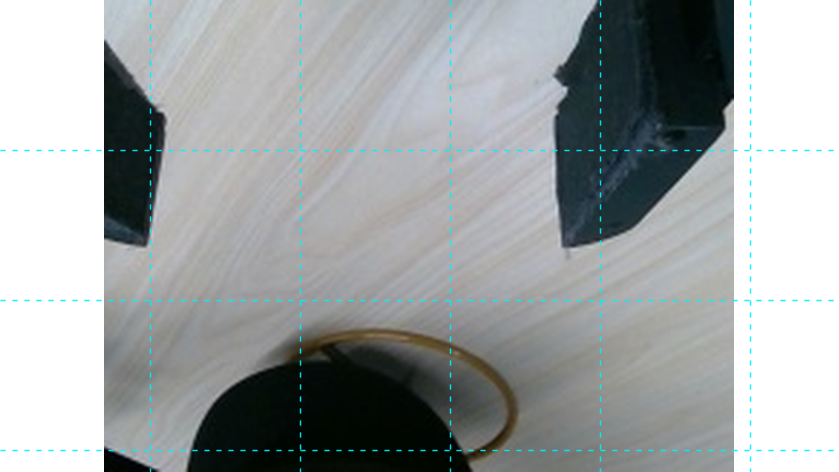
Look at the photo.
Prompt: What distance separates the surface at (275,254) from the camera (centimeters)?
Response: 33.6 cm.

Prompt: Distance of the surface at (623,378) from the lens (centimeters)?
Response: 37.0 cm.

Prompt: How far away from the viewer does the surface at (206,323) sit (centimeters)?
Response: 38.7 cm.

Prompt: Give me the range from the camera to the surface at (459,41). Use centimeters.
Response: 24.2 cm.

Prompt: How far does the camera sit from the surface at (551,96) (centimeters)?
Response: 25.2 cm.

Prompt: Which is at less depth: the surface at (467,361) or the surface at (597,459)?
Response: The surface at (467,361).

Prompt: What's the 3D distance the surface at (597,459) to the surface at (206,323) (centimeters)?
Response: 28.2 cm.

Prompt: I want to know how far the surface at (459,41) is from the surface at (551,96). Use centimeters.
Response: 4.3 cm.

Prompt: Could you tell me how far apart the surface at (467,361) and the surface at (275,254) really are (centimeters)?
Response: 12.8 cm.

